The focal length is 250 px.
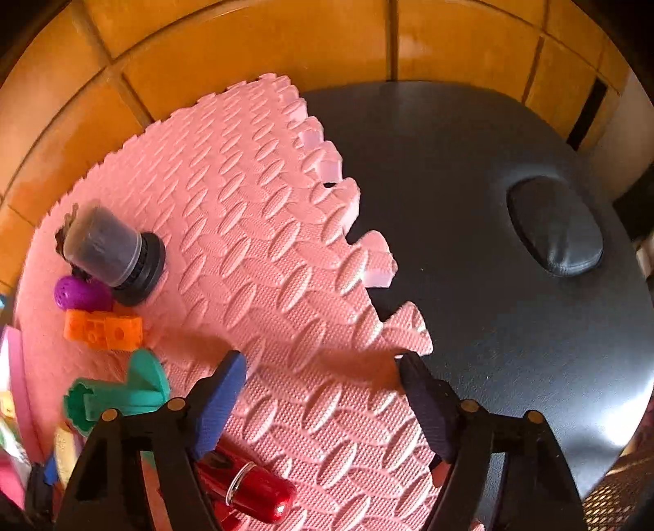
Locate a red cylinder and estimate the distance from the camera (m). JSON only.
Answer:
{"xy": [253, 490], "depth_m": 0.078}

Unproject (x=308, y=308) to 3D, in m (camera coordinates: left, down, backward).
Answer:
(0.007, 0.012, -0.129)

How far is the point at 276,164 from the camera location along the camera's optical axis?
0.561ft

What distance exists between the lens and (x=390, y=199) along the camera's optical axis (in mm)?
165

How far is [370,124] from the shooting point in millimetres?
205

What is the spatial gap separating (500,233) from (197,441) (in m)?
0.226

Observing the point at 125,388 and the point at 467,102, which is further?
the point at 467,102

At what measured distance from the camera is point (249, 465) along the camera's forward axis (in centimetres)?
8.8

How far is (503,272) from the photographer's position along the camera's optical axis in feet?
0.490

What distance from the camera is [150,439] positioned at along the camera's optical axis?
54mm

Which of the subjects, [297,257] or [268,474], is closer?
[268,474]

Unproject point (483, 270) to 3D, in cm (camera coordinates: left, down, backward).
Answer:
(-11.2, -1.0, -14.9)

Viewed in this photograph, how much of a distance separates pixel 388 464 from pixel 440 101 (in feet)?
1.200

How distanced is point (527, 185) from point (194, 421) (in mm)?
312

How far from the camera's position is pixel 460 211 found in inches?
6.49

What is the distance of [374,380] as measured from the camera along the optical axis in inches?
4.38

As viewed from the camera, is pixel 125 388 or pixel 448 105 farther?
pixel 448 105

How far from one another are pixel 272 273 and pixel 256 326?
0.102 feet
